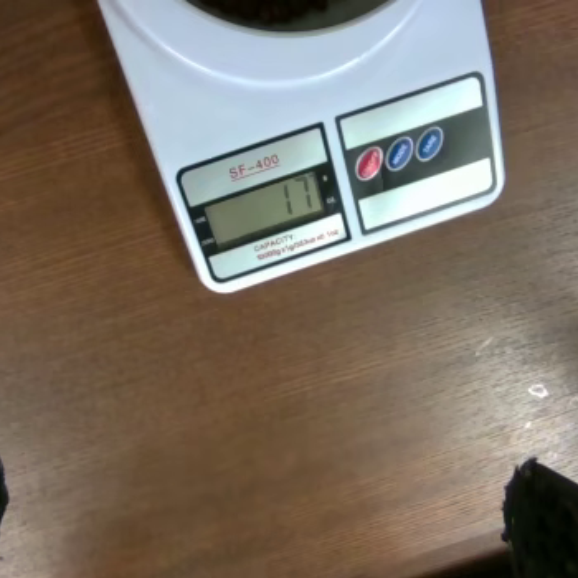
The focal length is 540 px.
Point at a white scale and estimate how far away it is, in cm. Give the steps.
Pixel: (321, 129)
Edges: (152, 150), (486, 39)
Size in pixels = sqrt((486 - 152)**2 + (150 - 39)**2) = 352 px
Actual size ~ 15.2 cm
Distance = focal length * actual size / size in pixels = 540 * 15.2 / 352 = 23.3 cm
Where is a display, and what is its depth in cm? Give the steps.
Pixel: (281, 203)
Edges: (212, 227), (318, 190)
Size in pixels = sqrt((318 - 212)**2 + (227 - 190)**2) = 112 px
Actual size ~ 5.1 cm
Distance = focal length * actual size / size in pixels = 540 * 5.1 / 112 = 24.6 cm
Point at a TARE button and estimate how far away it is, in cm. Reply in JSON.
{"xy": [398, 157], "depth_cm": 24.3}
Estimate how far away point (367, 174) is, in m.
0.244
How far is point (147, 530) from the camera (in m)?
0.304
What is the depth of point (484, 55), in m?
0.232
